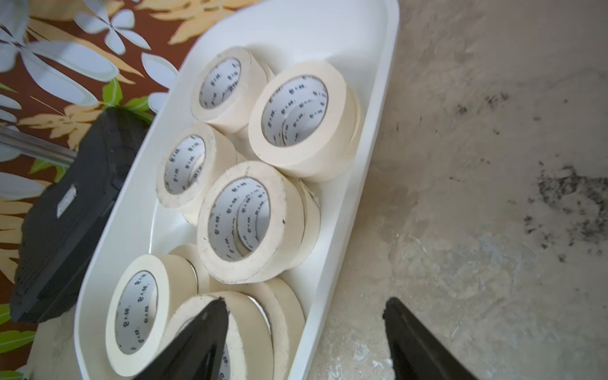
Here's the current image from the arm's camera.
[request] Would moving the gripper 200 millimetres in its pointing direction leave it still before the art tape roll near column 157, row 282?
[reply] no
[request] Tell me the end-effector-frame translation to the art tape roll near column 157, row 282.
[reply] 17.0 centimetres to the left / 11.2 centimetres down / 11.2 centimetres forward
